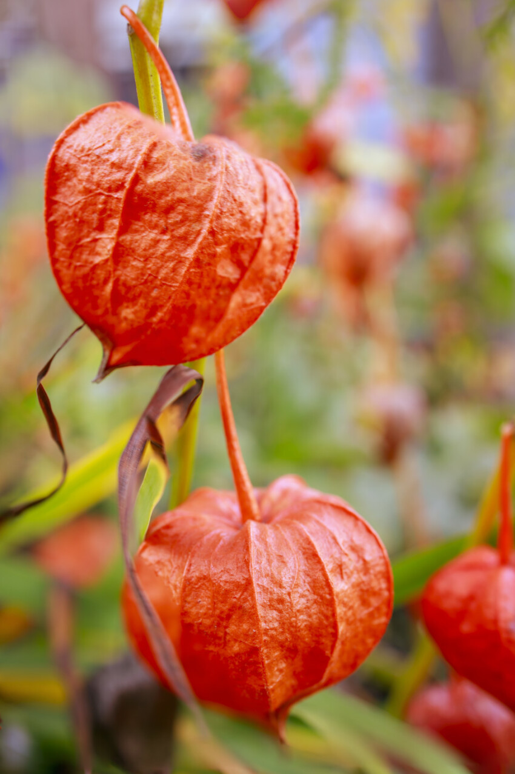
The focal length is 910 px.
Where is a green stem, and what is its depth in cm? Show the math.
Pixel: (187, 449)
Edges: (176, 506), (203, 357)
Span in the image = √((203 - 176)² + (506 - 357)²) = 151 px
Real span ≈ 3.0 cm
Distance from the camera = focal length · real span / span in the image = 910 · 3.0 / 151 = 18.1 cm
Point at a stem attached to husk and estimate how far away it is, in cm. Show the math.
Pixel: (234, 447)
Edges: (215, 354), (249, 517)
Span in the image = √((249 - 215)² + (517 - 354)²) = 167 px
Real span ≈ 3.2 cm
Distance from the camera = focal length · real span / span in the image = 910 · 3.2 / 167 = 17.4 cm
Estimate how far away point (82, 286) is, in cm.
15.5
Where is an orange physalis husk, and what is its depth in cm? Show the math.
Pixel: (262, 588)
Edges: (182, 505), (346, 675)
Span in the image = √((346 - 182)² + (675 - 505)²) = 236 px
Real span ≈ 4.3 cm
Distance from the camera = focal length · real span / span in the image = 910 · 4.3 / 236 = 16.6 cm
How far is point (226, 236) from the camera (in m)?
0.154
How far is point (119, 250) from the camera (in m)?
0.153
